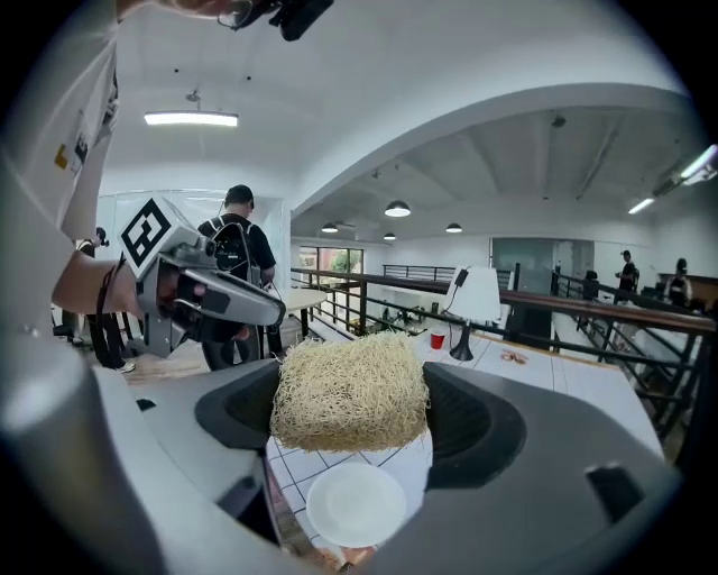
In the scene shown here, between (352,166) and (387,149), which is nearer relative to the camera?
(387,149)

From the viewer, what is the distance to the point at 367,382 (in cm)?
7.2

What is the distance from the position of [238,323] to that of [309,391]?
156mm

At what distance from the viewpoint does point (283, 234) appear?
2.978m

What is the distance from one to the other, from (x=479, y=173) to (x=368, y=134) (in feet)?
9.812

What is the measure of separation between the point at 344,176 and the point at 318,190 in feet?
1.738

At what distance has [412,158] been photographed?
8.963 ft

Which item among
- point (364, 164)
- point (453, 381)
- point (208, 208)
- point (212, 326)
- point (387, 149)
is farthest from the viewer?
point (208, 208)

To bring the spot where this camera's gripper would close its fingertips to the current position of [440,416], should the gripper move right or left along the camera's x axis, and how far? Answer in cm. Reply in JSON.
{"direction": "right", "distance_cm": 4.6}

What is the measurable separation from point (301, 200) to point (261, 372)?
3.044 meters

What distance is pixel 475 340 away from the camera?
675 millimetres

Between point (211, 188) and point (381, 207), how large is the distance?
4.101 metres

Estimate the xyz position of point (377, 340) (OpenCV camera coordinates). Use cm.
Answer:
(1.2, 3.1, 9.1)

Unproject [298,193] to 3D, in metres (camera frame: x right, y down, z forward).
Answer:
(-0.977, -1.564, 2.671)

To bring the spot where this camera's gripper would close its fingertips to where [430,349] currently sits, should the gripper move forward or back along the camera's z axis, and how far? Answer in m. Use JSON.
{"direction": "forward", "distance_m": 0.536}

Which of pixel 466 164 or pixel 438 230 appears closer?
pixel 466 164

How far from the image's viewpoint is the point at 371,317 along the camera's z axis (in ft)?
5.127

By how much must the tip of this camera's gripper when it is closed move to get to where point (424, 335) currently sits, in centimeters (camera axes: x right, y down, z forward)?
(34.3, 19.5, 67.4)

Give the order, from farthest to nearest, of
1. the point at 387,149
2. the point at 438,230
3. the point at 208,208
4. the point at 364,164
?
the point at 438,230, the point at 208,208, the point at 364,164, the point at 387,149

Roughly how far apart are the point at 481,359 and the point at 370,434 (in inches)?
27.36

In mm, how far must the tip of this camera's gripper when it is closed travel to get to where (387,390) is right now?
43

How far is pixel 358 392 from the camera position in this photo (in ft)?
0.224

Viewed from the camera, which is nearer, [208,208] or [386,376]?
[386,376]

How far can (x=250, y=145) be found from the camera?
7.016ft

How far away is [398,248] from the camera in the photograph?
5880mm

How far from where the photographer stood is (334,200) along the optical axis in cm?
431.6

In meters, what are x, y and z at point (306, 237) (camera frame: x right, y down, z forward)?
(-1.464, -1.404, 4.929)
